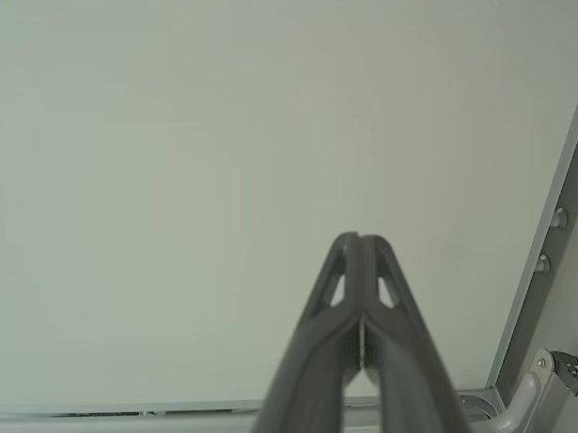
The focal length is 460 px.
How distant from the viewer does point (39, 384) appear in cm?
88.5

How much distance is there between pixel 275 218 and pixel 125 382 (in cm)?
44.3

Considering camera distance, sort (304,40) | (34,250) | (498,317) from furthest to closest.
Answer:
(498,317) > (34,250) > (304,40)

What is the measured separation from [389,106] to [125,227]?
1.424ft

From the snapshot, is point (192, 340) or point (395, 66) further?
point (192, 340)

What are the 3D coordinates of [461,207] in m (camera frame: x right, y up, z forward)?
(0.280, 0.014, 0.718)

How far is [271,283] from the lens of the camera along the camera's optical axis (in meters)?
0.790

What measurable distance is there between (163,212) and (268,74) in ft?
0.863

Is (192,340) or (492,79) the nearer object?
(492,79)

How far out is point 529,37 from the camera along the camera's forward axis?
58.7 cm

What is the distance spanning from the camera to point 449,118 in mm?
647

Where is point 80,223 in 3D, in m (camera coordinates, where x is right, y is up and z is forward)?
(-0.307, -0.010, 0.723)

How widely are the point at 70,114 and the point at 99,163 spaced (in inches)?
2.98

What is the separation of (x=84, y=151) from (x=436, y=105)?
1.634ft

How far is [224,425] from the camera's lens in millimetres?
881

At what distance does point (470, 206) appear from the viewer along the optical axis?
0.719 metres

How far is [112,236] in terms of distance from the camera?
73.6cm

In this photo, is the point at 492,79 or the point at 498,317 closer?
the point at 492,79

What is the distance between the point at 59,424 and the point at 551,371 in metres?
0.857

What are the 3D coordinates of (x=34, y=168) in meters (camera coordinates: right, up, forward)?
(-0.352, 0.067, 0.680)

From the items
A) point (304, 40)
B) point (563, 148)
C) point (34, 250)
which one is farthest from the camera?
point (34, 250)

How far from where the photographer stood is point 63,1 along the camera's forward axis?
1.900 ft

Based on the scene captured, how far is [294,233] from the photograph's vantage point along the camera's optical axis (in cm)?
74.4
